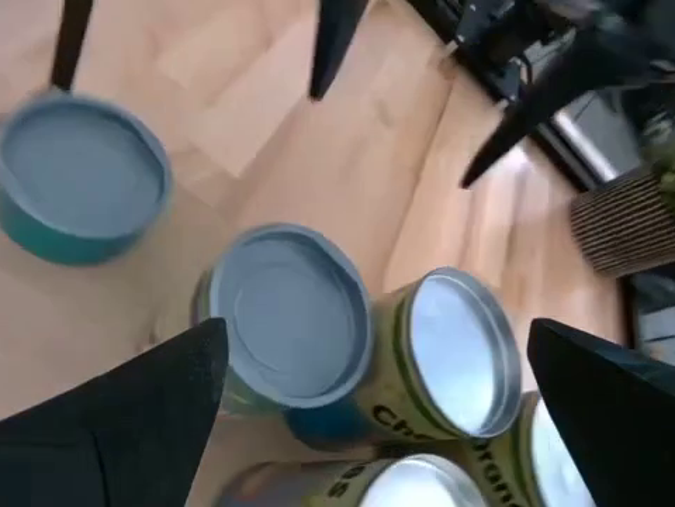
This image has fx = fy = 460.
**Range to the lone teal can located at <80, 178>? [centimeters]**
The camera is separated from the lone teal can located at <80, 178> by 18.7 centimeters.

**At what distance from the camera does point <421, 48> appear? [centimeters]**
The depth of point <421, 48> is 56.1 centimeters.

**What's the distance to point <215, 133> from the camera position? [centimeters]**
Measured from the camera, point <215, 133> is 32.2 centimeters away.

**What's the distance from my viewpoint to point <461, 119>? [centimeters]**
Point <461, 119> appears at a camera distance of 55.7 centimeters.

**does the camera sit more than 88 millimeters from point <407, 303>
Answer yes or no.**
Yes

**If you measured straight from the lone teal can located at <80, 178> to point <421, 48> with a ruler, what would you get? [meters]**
Taking depth into account, the lone teal can located at <80, 178> and point <421, 48> are 0.481 meters apart.

